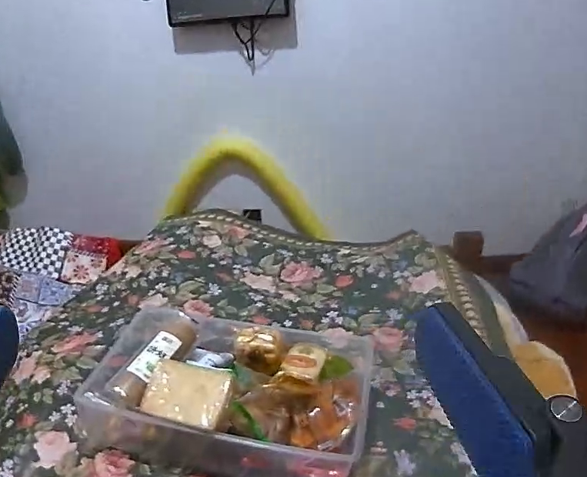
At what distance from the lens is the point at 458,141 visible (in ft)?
5.050

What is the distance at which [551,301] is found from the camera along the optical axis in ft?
4.344

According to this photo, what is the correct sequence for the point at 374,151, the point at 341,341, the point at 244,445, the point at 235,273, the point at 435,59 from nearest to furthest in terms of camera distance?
the point at 244,445, the point at 341,341, the point at 235,273, the point at 435,59, the point at 374,151

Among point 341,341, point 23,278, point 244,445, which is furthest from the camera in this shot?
point 23,278

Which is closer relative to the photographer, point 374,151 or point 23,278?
point 23,278

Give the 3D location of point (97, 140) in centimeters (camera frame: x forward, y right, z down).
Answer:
(162.0, -71.9, -35.5)

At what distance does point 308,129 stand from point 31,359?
1.211m

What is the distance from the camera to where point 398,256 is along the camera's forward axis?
0.790 meters

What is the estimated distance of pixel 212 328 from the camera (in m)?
0.499

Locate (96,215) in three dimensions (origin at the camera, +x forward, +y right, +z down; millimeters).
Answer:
(1760, -771, -79)

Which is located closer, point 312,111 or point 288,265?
point 288,265

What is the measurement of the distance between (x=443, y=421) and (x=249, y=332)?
226mm

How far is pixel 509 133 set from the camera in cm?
151.1

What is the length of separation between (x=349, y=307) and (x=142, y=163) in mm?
1203

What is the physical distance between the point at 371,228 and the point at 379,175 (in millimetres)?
201

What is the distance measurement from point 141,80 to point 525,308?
4.980ft

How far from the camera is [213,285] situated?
68.8 centimetres

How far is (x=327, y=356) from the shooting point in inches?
19.19

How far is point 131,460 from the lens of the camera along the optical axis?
0.407 metres

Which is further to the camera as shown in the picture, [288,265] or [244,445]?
[288,265]

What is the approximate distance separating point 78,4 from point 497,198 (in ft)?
5.433

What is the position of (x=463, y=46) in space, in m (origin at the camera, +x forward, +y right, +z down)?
(1.394, 0.575, -0.597)

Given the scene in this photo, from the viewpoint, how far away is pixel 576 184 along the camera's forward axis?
62.01 inches
